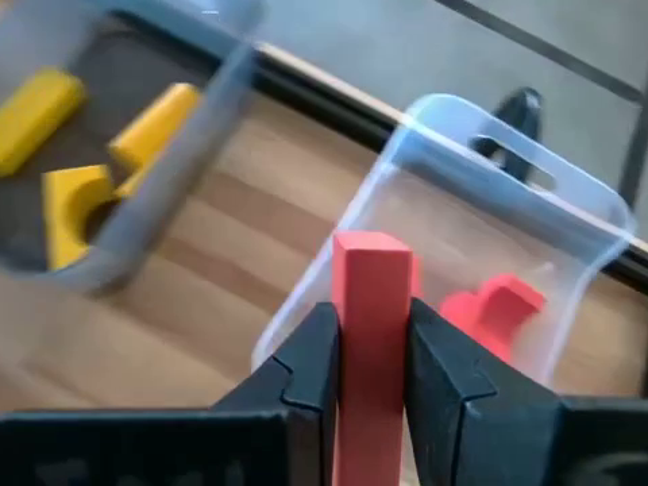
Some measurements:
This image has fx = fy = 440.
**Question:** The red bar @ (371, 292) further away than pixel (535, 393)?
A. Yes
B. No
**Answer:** A.

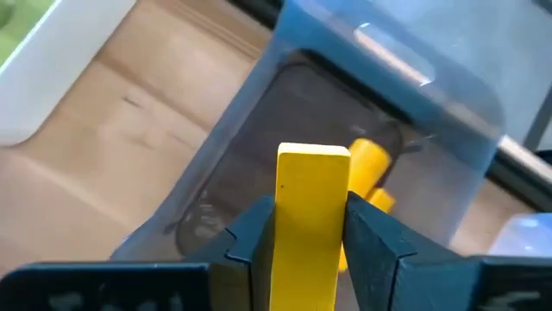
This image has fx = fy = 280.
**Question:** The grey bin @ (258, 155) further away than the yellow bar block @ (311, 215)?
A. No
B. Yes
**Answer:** B.

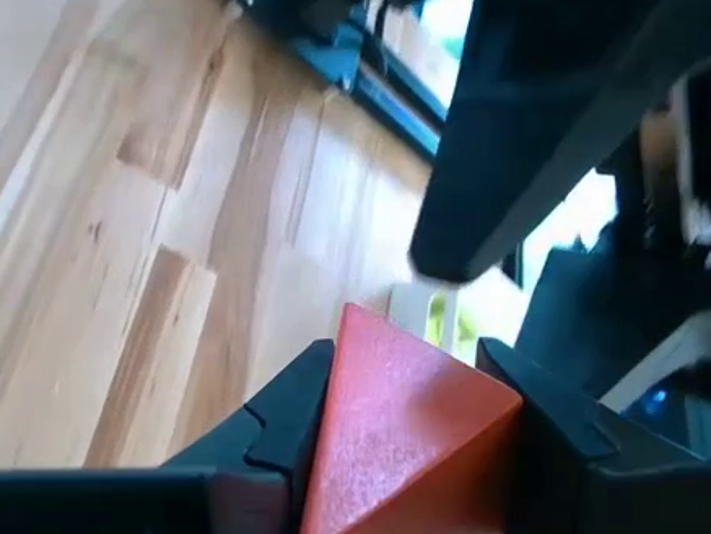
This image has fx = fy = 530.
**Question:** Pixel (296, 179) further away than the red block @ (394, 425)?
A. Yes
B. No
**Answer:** A.

